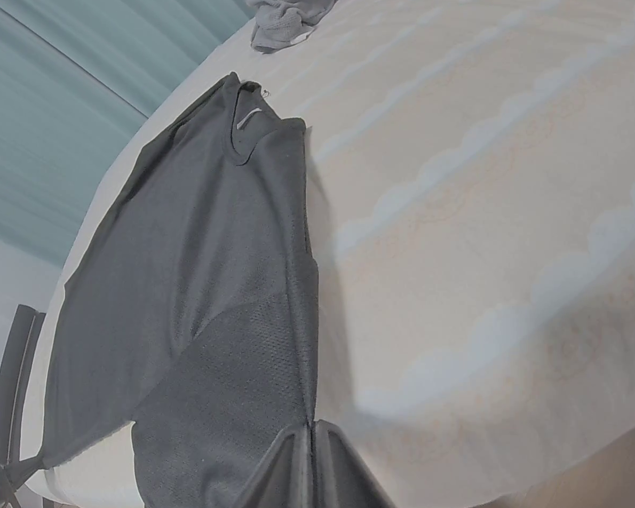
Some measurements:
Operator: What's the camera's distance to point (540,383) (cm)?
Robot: Approximately 6.9 cm.
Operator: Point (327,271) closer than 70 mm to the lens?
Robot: no
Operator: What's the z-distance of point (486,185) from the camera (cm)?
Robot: Its depth is about 11.0 cm.
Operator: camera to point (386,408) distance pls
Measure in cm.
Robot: Somewhere near 8.9 cm.
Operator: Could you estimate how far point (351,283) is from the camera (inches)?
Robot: About 4.9 in.
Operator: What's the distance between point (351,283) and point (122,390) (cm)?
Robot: 21.4 cm
